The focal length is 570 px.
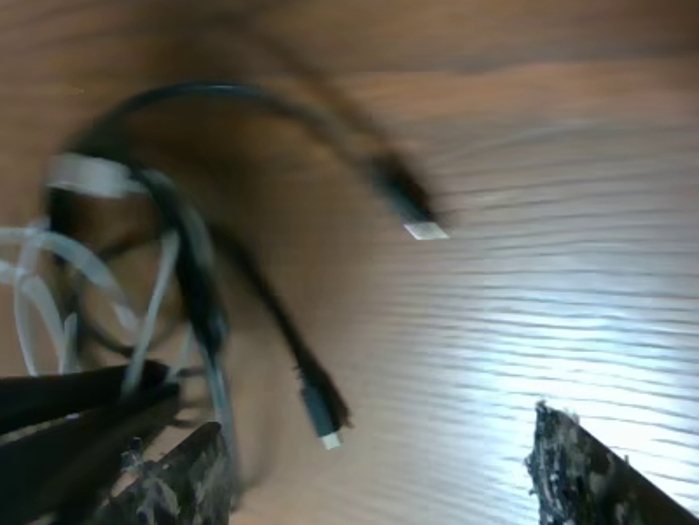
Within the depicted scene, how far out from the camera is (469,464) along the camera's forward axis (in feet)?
0.675

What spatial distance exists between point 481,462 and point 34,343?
296 mm

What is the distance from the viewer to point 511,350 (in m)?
0.183

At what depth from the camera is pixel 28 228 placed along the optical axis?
0.328 m

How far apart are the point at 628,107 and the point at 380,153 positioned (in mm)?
77

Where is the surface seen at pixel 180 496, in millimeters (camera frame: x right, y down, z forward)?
(-22, 30, 74)

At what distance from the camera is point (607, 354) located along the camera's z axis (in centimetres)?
16.6

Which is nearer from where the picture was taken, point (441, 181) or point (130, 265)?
point (441, 181)

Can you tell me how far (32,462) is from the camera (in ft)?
0.547

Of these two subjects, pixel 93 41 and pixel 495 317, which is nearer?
pixel 495 317

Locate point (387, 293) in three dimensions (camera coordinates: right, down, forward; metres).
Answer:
(0.014, 0.011, 0.204)

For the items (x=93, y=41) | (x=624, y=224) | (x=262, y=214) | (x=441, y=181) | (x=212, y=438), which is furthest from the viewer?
(x=93, y=41)

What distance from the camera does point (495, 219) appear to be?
17.4 centimetres

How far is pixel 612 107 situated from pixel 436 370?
0.104m

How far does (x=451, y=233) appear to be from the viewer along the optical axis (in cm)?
18.4

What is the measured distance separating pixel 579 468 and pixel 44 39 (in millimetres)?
294

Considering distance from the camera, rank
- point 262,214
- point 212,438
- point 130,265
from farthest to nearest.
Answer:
point 130,265
point 262,214
point 212,438

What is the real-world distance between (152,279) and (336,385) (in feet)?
0.353

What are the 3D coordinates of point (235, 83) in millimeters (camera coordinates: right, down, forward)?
(-43, -67, 215)

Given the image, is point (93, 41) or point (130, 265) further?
point (130, 265)

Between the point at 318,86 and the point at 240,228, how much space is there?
70 millimetres

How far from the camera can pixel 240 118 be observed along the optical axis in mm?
219

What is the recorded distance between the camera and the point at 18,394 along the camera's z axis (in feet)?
0.600
